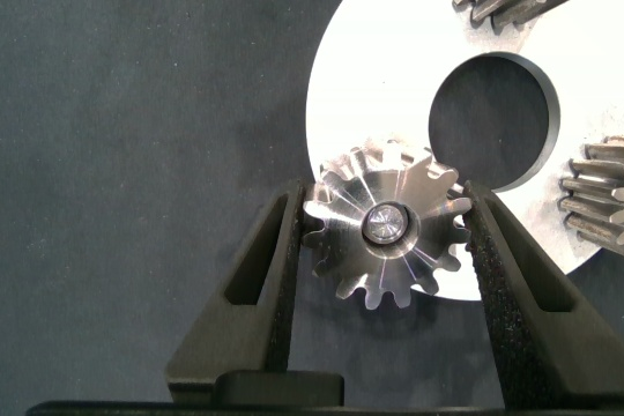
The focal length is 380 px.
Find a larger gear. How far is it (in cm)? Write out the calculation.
Location: (384, 225)
Edges: (384, 293), (389, 142)
Size in the image = sqrt((389 - 384)**2 + (293 - 142)**2) = 151 px
Physical size ~ 4.4 cm
Distance from the camera = focal length * physical size / size in the image = 380 * 4.4 / 151 = 11.1 cm
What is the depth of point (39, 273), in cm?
13.0
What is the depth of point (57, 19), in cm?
11.3
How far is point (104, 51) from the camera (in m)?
0.117
